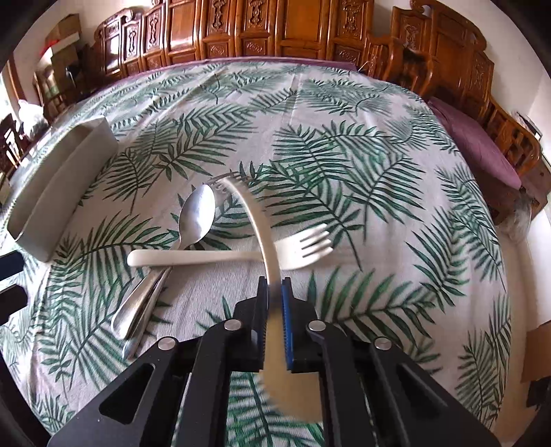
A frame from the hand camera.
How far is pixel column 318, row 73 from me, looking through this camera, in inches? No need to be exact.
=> 14 inches
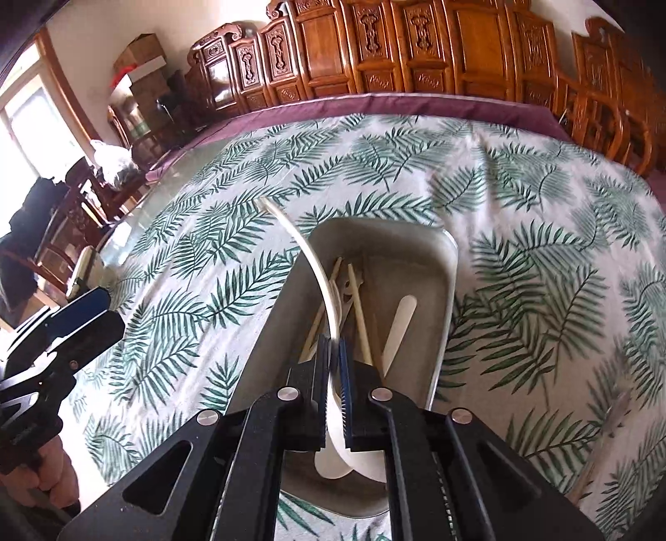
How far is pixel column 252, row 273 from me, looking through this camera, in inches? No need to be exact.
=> 11 inches
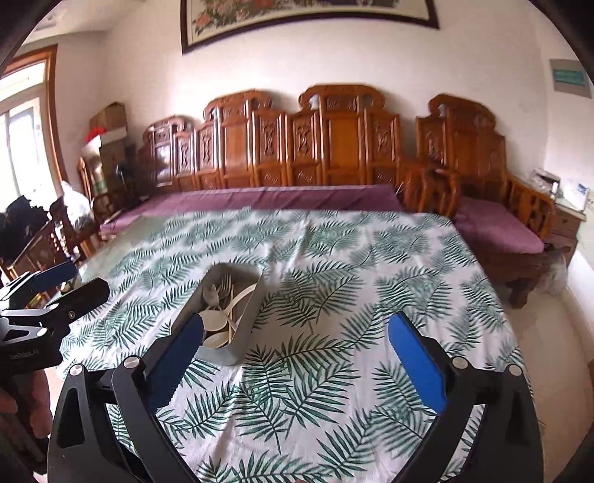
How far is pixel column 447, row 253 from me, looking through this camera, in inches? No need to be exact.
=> 20 inches
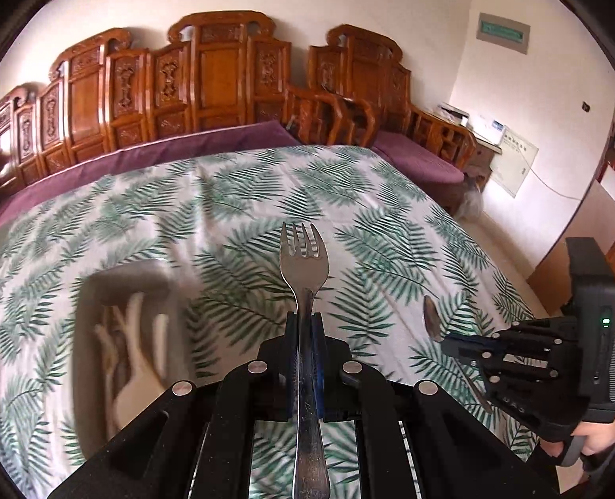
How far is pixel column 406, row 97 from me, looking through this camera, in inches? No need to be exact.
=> 49 inches
